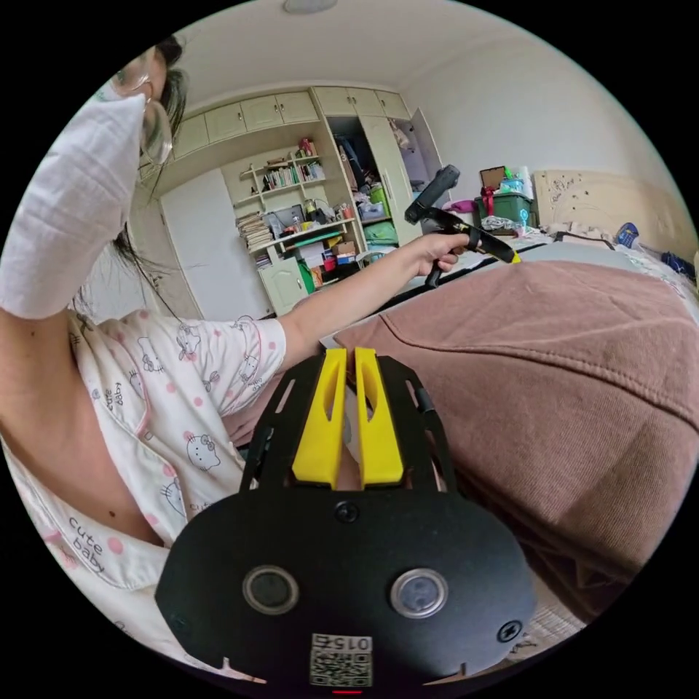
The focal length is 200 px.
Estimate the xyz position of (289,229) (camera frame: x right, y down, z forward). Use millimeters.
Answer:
(-902, -1891, 2694)

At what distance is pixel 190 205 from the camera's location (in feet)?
7.431

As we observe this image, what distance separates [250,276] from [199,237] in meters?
1.182

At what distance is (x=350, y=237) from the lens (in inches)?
117.94

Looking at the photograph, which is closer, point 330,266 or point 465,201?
point 465,201

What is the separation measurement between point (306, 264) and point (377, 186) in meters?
1.768

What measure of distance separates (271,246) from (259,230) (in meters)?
0.294

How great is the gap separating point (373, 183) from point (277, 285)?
7.699 feet

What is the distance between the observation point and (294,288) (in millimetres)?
2868

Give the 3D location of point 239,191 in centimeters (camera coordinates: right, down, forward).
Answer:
(-184.4, -276.2, 251.5)

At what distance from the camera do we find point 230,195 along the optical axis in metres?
2.485

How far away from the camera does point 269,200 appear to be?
9.003 ft

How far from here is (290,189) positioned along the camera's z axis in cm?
275.4

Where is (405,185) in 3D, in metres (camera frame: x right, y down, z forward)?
(0.959, -2.871, 2.703)

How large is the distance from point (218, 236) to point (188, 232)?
0.565 meters

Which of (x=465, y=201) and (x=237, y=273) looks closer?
(x=465, y=201)

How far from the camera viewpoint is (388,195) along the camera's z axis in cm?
269.9

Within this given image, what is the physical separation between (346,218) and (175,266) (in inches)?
112.63

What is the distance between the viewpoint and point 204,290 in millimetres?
2958

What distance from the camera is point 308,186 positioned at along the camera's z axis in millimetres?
2821
